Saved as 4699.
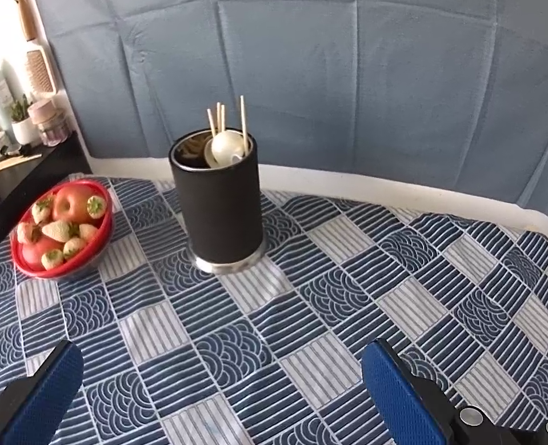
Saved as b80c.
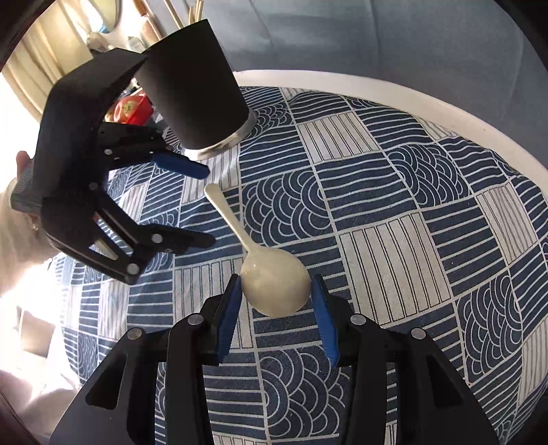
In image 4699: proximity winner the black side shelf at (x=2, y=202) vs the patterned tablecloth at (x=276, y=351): the patterned tablecloth
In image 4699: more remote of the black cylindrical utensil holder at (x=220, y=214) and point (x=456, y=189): point (x=456, y=189)
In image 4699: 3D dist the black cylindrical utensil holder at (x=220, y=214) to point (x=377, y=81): 31.6 centimeters
